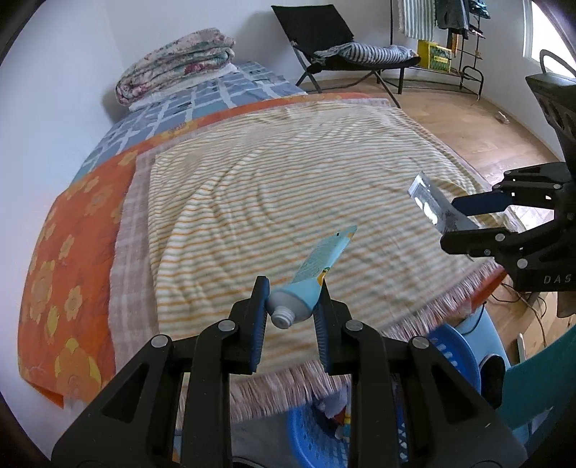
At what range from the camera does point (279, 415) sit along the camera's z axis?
0.480ft

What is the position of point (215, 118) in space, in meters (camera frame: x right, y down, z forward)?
(-0.197, -0.292, 0.520)

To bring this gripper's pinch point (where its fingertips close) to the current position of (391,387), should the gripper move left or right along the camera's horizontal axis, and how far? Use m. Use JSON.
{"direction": "right", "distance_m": 0.029}

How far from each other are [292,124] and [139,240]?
356mm

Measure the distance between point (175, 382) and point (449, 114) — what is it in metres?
1.93

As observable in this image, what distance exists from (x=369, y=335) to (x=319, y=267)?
0.05 metres

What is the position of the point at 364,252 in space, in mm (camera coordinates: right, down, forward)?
(82, 28, 231)

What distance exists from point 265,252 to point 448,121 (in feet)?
5.35

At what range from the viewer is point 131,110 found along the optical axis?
0.91 m

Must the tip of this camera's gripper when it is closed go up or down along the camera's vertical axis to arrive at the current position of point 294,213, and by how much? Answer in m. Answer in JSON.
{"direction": "up", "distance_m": 0.052}

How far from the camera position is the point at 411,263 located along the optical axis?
8.60 inches

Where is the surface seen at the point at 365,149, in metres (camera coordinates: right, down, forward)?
(0.131, -0.135, 0.352)

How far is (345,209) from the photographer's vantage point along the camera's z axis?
26.9 centimetres

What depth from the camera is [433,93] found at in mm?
1505

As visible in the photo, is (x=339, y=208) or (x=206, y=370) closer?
(x=206, y=370)

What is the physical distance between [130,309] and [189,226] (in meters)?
0.14

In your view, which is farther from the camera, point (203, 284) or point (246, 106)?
point (246, 106)

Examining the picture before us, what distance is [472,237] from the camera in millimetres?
110

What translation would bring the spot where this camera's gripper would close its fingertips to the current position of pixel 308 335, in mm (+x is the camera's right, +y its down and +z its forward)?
(18, 63, 53)

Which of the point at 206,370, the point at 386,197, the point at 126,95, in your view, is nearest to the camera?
the point at 206,370

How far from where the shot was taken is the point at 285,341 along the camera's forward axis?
0.18 m

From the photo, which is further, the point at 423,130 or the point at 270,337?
the point at 423,130

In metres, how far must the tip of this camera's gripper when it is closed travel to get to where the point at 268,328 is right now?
0.09

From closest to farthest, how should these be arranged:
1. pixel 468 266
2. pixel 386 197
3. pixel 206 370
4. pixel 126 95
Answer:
pixel 206 370
pixel 468 266
pixel 386 197
pixel 126 95

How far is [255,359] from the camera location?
0.217ft

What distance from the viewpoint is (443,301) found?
0.19m

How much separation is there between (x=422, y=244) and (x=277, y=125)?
34.9cm
